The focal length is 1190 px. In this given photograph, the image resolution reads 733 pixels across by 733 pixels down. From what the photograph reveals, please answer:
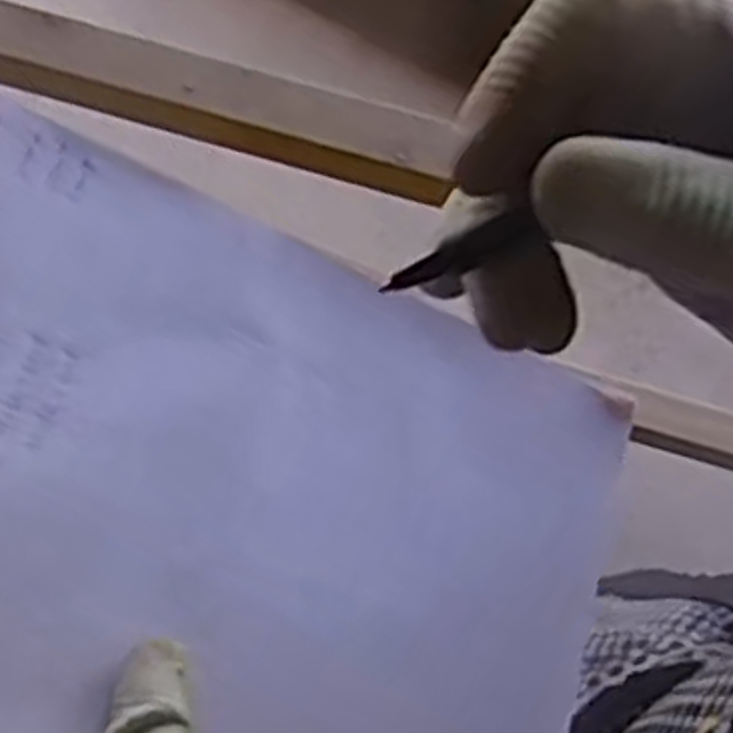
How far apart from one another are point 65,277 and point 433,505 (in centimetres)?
14.9

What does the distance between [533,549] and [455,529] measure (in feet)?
0.097

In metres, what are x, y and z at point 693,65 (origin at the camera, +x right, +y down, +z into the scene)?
(0.067, -0.062, 0.254)

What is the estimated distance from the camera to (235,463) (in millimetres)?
392

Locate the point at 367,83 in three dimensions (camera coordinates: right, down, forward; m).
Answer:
(-0.002, -0.419, 1.765)

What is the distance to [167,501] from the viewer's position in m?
0.376

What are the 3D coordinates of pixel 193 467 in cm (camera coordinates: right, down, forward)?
(-5.7, 3.3, 38.5)

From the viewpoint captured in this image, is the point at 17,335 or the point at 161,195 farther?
the point at 161,195

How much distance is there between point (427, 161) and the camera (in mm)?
831

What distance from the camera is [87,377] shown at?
1.257ft

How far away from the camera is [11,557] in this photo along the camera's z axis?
0.348m

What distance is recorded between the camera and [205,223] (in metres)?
0.423

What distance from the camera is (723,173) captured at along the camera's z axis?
24.6 centimetres

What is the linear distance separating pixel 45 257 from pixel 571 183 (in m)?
0.216

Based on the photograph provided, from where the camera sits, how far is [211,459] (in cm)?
38.9

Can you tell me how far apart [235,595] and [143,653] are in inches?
1.58

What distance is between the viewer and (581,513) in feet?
1.427

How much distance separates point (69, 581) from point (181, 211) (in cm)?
14.1

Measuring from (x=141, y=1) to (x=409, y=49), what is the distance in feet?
1.314
